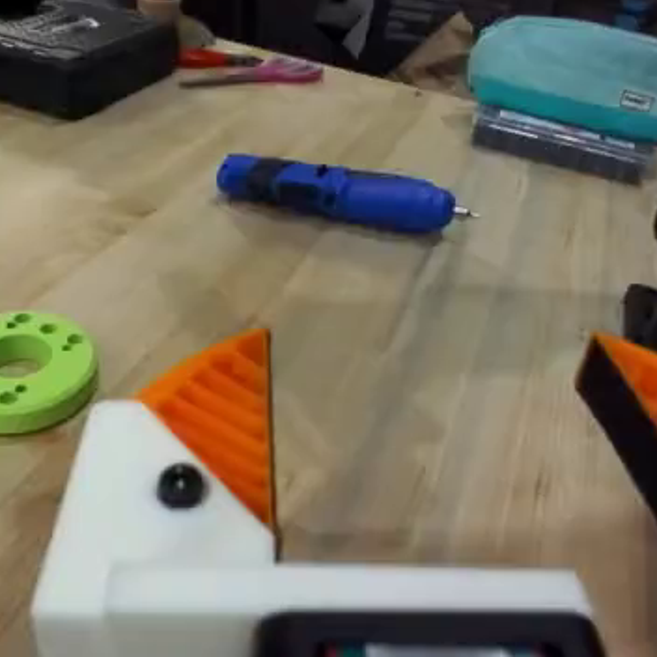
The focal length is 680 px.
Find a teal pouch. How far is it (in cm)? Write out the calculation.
Location: (598, 77)
Edges: (570, 123), (595, 25)
Size in the image = sqrt((595 - 570)^2 + (123 - 25)^2) = 101 px
Actual size: about 10.6 cm
Depth = focal length * actual size / size in the image = 680 * 10.6 / 101 = 71.4 cm
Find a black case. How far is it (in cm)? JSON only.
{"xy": [62, 60], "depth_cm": 67.1}
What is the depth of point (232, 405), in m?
0.163
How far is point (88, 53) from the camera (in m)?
0.696
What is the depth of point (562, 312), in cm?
52.7
